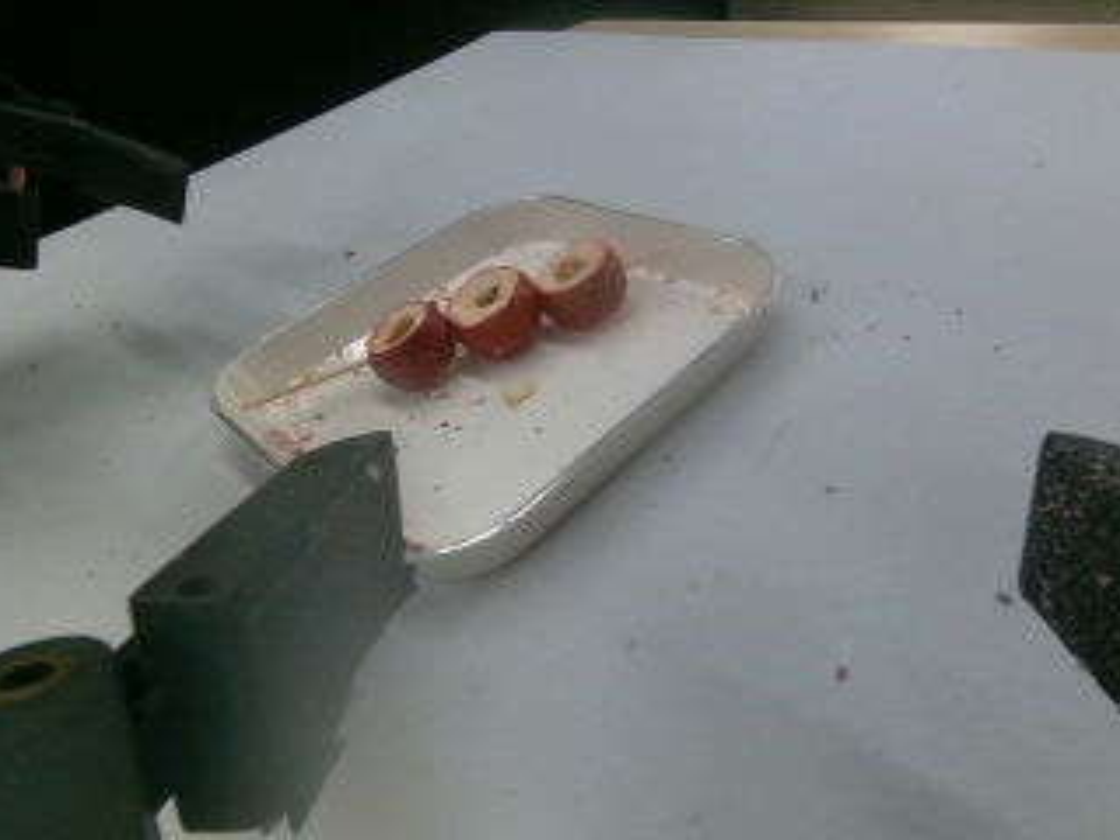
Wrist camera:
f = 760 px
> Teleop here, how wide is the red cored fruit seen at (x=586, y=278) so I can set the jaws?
28 mm
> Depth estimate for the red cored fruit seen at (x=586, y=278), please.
238 mm
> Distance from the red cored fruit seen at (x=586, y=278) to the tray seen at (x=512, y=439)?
57 mm
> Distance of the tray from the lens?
219 mm
